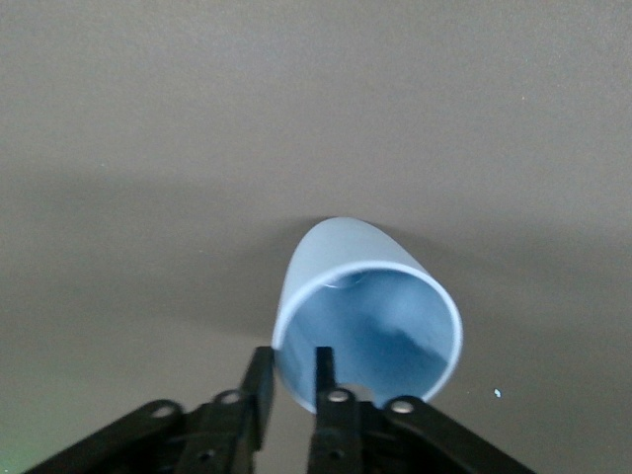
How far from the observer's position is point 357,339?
0.213 meters

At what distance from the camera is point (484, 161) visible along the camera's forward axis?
0.236m

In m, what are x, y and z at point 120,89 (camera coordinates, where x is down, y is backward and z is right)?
(-0.096, -0.240, -0.125)

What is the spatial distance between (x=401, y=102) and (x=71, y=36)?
20.5 cm

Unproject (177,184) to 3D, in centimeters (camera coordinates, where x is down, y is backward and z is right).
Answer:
(-3.8, -25.6, -9.5)

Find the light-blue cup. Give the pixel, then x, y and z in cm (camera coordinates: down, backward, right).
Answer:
(366, 316), at (4.5, -22.8, 2.8)

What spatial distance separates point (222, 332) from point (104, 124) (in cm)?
16.5

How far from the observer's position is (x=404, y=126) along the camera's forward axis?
0.767 ft

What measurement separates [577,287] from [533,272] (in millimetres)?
32

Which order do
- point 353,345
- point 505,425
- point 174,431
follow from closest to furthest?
point 174,431 → point 353,345 → point 505,425

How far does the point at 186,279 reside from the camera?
27.8 centimetres

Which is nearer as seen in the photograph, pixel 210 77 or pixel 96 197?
pixel 210 77

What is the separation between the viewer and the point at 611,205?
0.238 m

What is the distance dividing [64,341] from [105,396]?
0.189ft

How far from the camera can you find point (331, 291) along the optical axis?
0.260m

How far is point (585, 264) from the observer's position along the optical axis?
0.252 metres

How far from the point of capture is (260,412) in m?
0.130

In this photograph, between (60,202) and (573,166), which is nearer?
(573,166)
